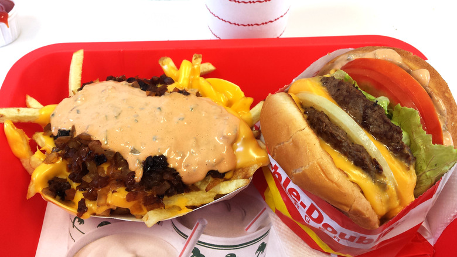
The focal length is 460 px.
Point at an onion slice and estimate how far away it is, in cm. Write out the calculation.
Pixel: (348, 129)
Endpoints: (299, 93), (396, 183)
Size in pixels = √((396 - 299)² + (183 - 93)²) = 132 px
Physical size ≈ 8.4 cm
Depth = focal length × physical size / size in pixels = 460 × 8.4 / 132 = 29.3 cm
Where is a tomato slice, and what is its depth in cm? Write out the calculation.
Pixel: (396, 90)
Endpoints: (355, 59), (442, 129)
Size in pixels = √((442 - 355)² + (129 - 59)²) = 112 px
Physical size ≈ 7.7 cm
Depth = focal length × physical size / size in pixels = 460 × 7.7 / 112 = 31.6 cm
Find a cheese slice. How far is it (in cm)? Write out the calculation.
Pixel: (387, 160)
Endpoints: (298, 80), (403, 207)
Size in pixels = √((403 - 298)² + (207 - 80)²) = 165 px
Physical size ≈ 10.1 cm
Depth = focal length × physical size / size in pixels = 460 × 10.1 / 165 = 28.2 cm
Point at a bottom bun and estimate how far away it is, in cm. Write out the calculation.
Pixel: (310, 159)
Endpoints: (263, 103), (370, 229)
Size in pixels = √((370 - 263)² + (229 - 103)²) = 165 px
Physical size ≈ 10.3 cm
Depth = focal length × physical size / size in pixels = 460 × 10.3 / 165 = 28.7 cm
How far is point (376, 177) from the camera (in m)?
0.282
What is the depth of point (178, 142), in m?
0.331
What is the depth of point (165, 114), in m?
0.344
